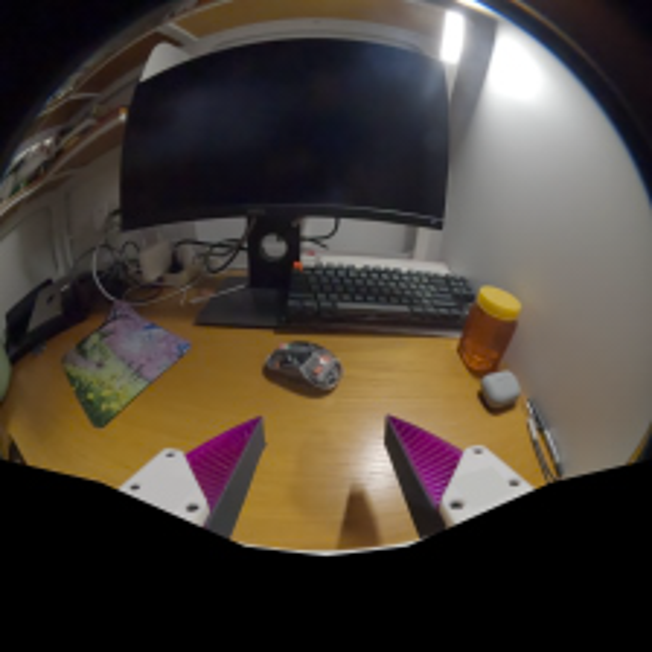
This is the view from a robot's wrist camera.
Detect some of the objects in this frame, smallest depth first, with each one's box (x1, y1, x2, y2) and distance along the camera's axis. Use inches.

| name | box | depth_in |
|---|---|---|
| orange bottle with yellow lid | [457, 285, 521, 375] | 11.9 |
| computer mouse | [265, 341, 343, 393] | 12.1 |
| black keyboard | [285, 265, 474, 335] | 16.0 |

